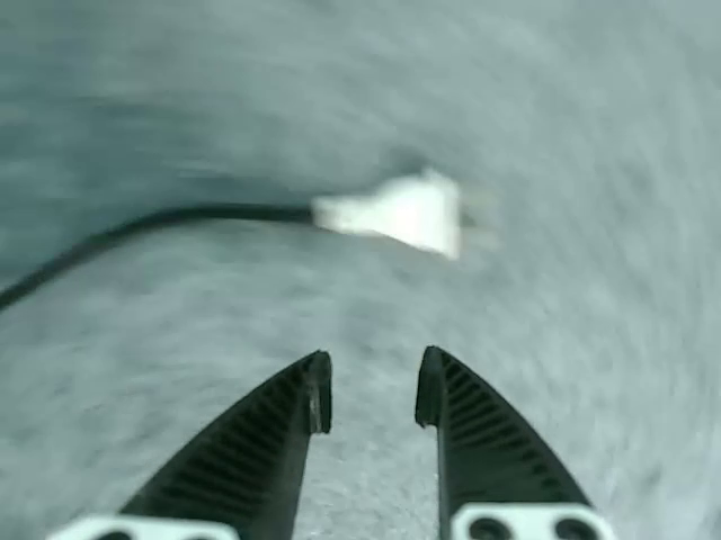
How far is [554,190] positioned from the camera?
0.542ft

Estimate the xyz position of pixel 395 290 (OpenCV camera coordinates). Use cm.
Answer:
(0.8, 0.7, 16.6)

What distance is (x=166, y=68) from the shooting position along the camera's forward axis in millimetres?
147

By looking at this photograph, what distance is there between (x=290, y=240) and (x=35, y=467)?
11.2 centimetres

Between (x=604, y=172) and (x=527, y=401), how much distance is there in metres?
0.082

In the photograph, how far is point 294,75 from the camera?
0.151 m

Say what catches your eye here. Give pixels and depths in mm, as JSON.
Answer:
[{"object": "white two-prong plug", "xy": [400, 215], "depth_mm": 162}]

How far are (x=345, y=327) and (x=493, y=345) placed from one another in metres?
0.051

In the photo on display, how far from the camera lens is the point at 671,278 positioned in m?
0.175

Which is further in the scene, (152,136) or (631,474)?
(631,474)

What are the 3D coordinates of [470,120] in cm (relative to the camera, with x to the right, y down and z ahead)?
(3.0, -4.7, 15.9)

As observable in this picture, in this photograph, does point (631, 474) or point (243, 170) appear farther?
point (631, 474)

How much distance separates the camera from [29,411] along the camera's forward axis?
0.162 m

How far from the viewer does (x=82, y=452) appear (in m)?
0.166

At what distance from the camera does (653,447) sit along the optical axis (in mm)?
188

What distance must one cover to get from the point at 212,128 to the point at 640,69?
0.135m

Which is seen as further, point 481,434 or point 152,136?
point 152,136

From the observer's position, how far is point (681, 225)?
0.565 feet
